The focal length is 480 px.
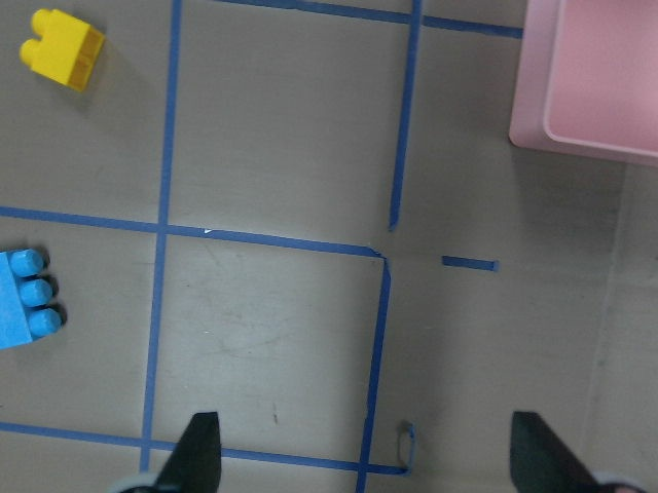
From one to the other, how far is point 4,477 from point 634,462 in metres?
0.704

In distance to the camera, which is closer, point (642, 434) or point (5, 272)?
point (5, 272)

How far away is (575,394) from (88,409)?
53.3 centimetres

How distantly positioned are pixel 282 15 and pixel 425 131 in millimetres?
186

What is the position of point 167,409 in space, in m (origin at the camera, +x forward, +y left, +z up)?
(0.520, 0.180, -0.176)

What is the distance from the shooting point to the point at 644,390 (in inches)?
20.65

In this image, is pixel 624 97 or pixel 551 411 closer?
pixel 624 97

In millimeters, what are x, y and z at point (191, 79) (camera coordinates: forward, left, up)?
(486, 143, 173)

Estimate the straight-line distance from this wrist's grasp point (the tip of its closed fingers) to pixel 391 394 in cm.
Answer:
37.9

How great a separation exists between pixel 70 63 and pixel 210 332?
0.979ft

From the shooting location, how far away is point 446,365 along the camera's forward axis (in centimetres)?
51.9

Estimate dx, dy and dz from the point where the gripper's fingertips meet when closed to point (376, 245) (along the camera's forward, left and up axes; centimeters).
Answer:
(34.5, -3.5, 6.0)

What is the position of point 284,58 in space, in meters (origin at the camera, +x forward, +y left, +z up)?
(0.485, 0.048, 0.194)

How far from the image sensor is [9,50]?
0.483m

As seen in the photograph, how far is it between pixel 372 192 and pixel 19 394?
0.441m

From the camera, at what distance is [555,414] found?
52.6 cm

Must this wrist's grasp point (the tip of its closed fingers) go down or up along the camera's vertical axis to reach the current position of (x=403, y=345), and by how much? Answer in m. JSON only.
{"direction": "down", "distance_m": 0.048}

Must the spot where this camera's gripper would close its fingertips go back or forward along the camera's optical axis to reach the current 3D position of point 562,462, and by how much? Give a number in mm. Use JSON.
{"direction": "back", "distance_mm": 46}

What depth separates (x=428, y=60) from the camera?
1.600ft

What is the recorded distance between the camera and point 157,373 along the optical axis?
51.6 cm

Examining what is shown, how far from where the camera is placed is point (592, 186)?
1.647ft

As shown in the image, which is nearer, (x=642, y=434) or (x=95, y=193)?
(x=95, y=193)

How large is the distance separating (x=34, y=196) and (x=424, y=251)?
1.352ft

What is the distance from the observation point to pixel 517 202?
503 millimetres

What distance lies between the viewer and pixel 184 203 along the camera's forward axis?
1.636 feet
